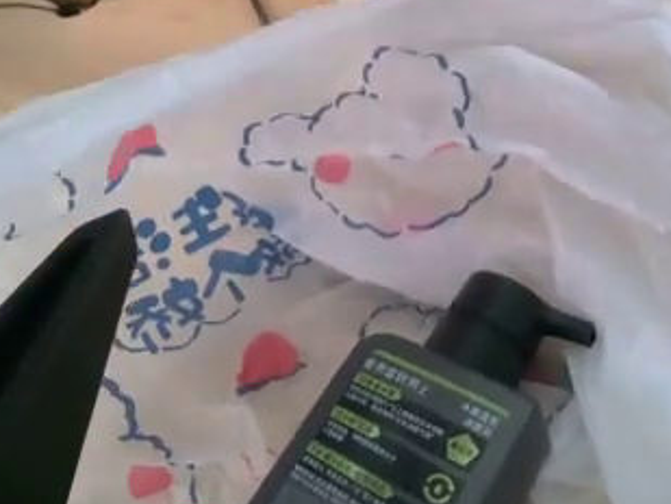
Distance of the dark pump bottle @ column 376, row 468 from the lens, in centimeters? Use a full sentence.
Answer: The range from the camera to the dark pump bottle @ column 376, row 468 is 20.2 cm.
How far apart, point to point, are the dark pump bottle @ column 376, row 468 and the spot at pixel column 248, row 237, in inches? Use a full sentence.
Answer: From the dark pump bottle @ column 376, row 468 to the spot at pixel column 248, row 237 it is 4.7 in.
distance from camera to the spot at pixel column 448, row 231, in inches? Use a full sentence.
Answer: In camera coordinates, the spot at pixel column 448, row 231 has a depth of 9.8 in.
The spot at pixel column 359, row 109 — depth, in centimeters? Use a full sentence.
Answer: The range from the camera to the spot at pixel column 359, row 109 is 23.3 cm.
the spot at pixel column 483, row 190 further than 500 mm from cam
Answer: no
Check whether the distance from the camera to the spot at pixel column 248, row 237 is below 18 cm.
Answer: no
